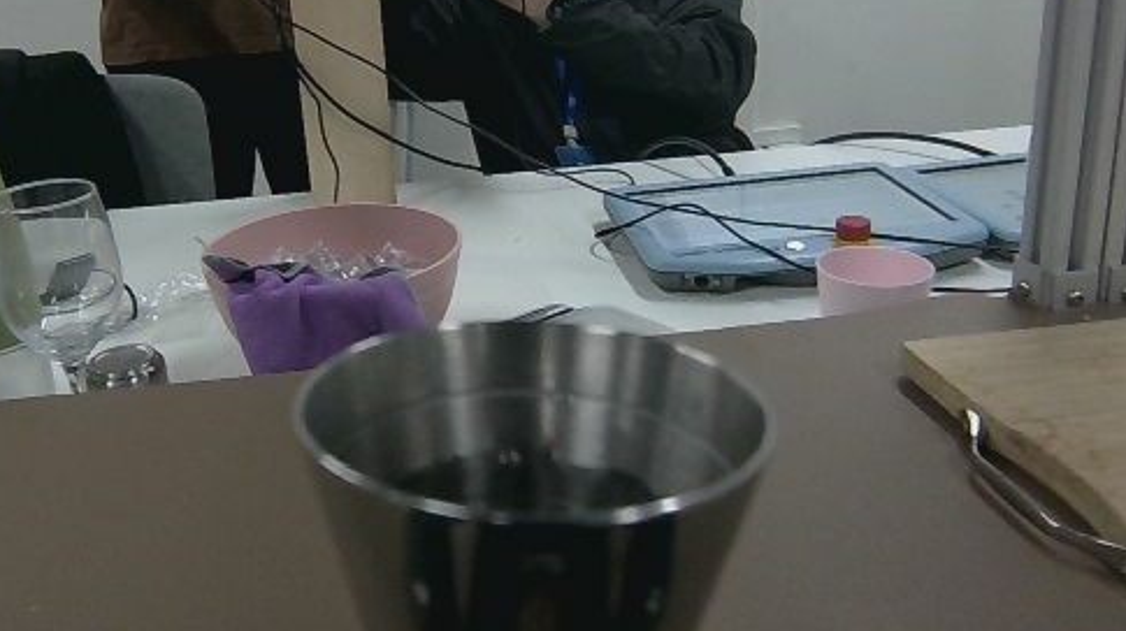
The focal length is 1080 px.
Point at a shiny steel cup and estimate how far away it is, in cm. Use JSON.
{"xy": [535, 486], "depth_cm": 19.0}
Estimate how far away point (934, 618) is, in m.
0.381
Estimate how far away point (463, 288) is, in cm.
96.8
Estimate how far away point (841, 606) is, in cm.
39.1
